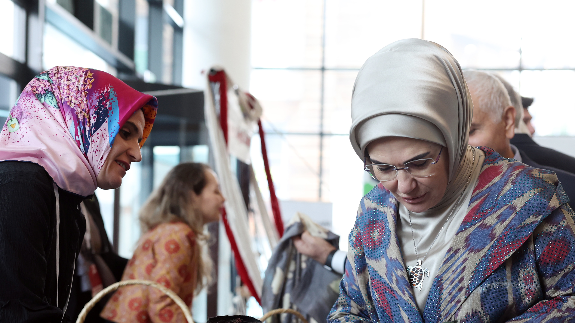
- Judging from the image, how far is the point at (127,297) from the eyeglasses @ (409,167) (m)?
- 1.60 metres.
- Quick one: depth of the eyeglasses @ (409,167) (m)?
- 1.82 metres.
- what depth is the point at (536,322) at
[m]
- 1.74 metres.
